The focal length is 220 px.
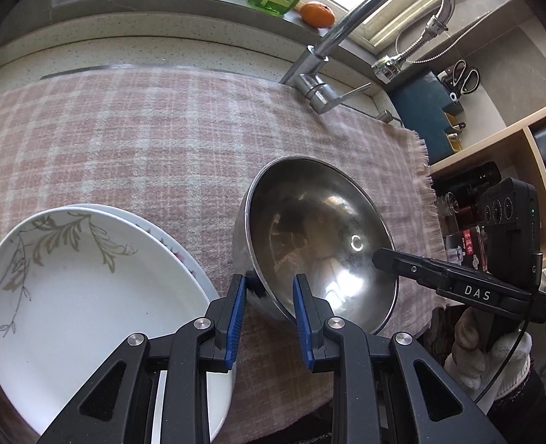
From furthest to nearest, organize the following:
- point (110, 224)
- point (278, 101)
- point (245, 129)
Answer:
point (278, 101) → point (245, 129) → point (110, 224)

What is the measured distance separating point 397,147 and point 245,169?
39.8 cm

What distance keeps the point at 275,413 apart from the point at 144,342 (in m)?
0.19

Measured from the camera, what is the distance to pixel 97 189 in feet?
0.47

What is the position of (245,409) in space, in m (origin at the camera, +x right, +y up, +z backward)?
(-0.025, -0.174, -0.153)

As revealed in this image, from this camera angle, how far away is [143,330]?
120mm

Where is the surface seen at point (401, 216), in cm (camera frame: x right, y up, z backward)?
(23.0, 0.9, -35.4)

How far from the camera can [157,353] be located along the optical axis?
0.06 meters

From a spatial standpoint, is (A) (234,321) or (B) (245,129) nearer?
(A) (234,321)

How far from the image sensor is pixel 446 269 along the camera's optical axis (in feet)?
0.40

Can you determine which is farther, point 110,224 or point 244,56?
point 244,56

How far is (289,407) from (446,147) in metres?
0.60

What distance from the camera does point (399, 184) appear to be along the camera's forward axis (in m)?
0.38

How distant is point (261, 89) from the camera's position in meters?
0.27

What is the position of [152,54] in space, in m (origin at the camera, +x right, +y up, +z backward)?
(-0.185, 0.258, -0.235)

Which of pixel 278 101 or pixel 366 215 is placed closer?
pixel 366 215

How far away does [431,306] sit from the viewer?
0.37 meters

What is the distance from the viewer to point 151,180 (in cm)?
16.9

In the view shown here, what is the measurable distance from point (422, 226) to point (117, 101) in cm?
54.6

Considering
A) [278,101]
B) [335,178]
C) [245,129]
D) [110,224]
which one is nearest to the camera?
[110,224]

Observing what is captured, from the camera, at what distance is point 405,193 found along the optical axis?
385mm

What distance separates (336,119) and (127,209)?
326 mm

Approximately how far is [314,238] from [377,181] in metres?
0.22
